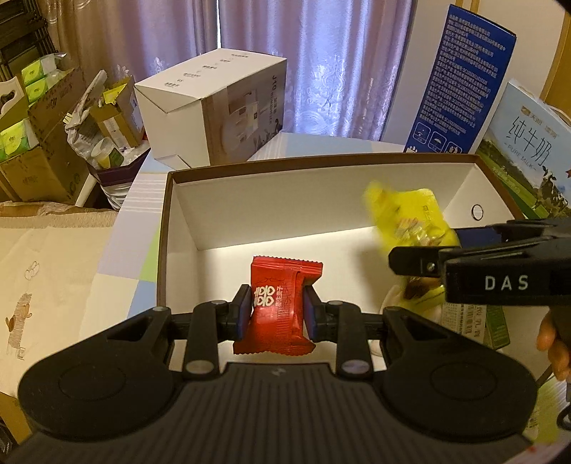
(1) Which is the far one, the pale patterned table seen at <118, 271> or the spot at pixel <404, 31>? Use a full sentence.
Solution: Between the spot at pixel <404, 31> and the pale patterned table seen at <118, 271>, the one that lies farther from the camera is the spot at pixel <404, 31>.
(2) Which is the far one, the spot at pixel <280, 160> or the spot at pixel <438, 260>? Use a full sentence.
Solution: Between the spot at pixel <438, 260> and the spot at pixel <280, 160>, the one that lies farther from the camera is the spot at pixel <280, 160>.
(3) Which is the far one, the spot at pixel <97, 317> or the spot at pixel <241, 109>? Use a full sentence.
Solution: Between the spot at pixel <241, 109> and the spot at pixel <97, 317>, the one that lies farther from the camera is the spot at pixel <241, 109>.
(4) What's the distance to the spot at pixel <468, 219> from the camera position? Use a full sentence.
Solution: In camera coordinates, the spot at pixel <468, 219> has a depth of 28.2 cm.
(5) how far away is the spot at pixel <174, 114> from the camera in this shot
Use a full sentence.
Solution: The camera depth at the spot at pixel <174, 114> is 27.8 cm.
